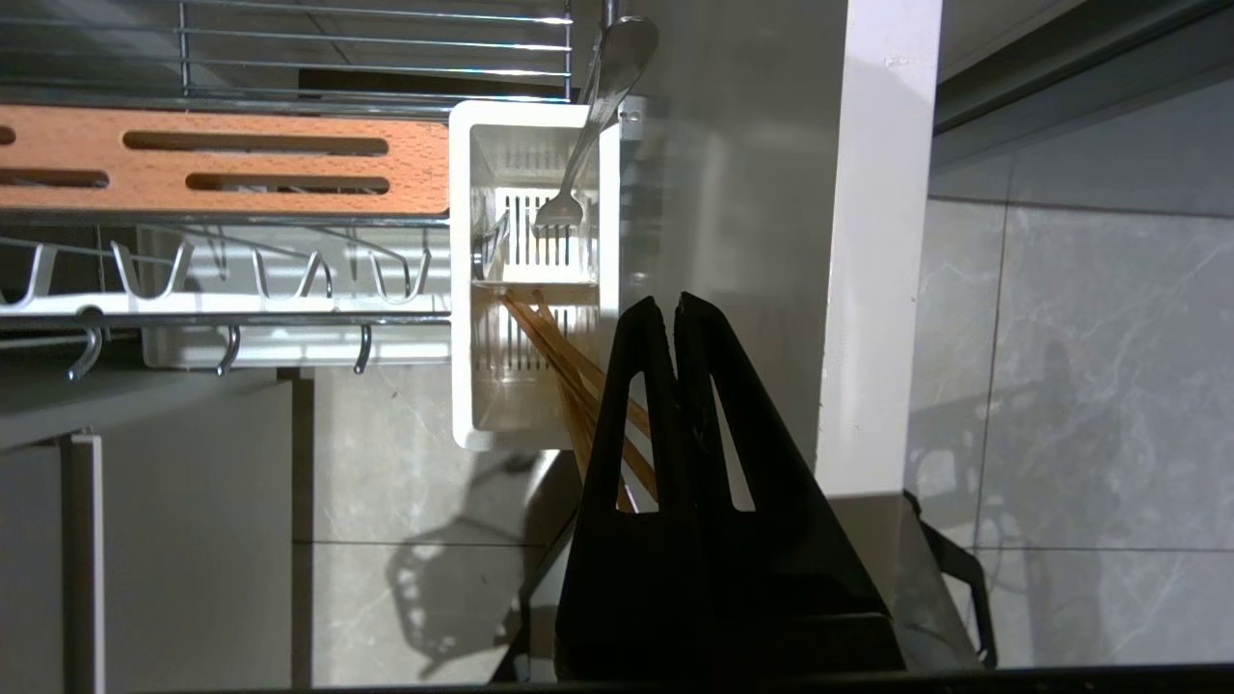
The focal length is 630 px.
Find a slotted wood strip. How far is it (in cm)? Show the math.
Pixel: (104, 160)
Edge pixels: (223, 212), (224, 114)
Apparent size = √((224 - 223)² + (212 - 114)²) = 98 px
Real size ≈ 4.4 cm
Distance from the camera = focal length · real size / apparent size = 630 · 4.4 / 98 = 28.3 cm
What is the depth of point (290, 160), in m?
0.295
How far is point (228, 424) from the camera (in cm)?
62.5
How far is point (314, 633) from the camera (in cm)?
86.1
